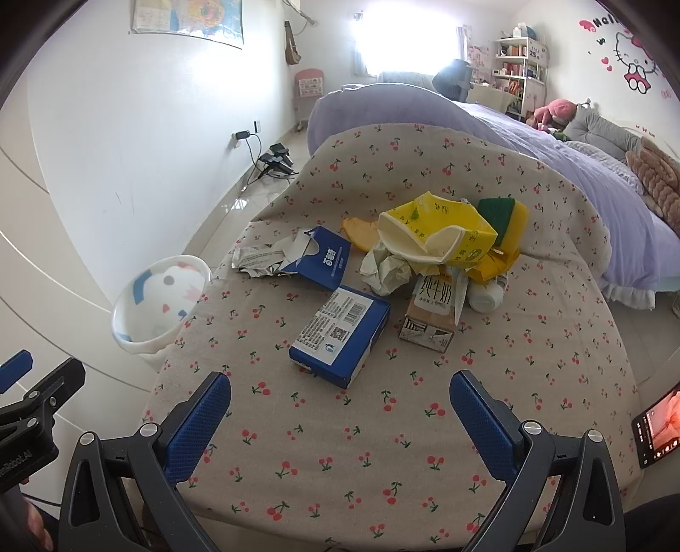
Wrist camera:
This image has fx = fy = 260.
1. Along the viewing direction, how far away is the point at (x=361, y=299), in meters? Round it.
Roughly 0.25 m from the viewpoint.
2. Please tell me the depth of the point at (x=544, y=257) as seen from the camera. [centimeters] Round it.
About 32 cm.
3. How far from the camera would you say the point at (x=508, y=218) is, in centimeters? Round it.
Estimated at 23 cm.
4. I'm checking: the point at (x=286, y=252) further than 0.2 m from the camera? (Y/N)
Y.
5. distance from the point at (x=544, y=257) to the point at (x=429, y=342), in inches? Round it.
Somewhere around 11 in.
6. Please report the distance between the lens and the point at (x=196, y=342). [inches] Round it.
That's 10 in.
